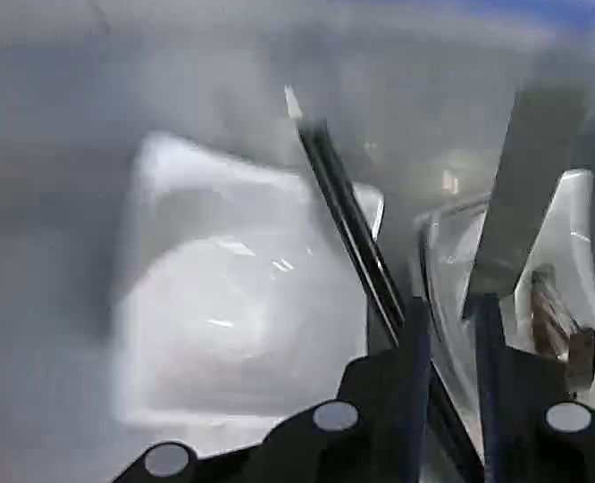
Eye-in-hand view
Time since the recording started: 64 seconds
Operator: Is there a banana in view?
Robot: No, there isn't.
Operator: Where along the depth axis is the white tray located at x=215, y=286, counting from the camera in cm?
Robot: 21.7 cm
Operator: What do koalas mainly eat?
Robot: Koalas mainly eat eucalyptus leaves.
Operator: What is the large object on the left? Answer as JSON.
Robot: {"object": "white square dish"}
Operator: How far apart are the white tray located at x=215, y=286 and the spot at x=522, y=462 in real space, point to point in cm?
Robot: 15.8 cm
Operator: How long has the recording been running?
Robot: The recording has been running for 64 seconds.
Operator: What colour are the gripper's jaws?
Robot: Black
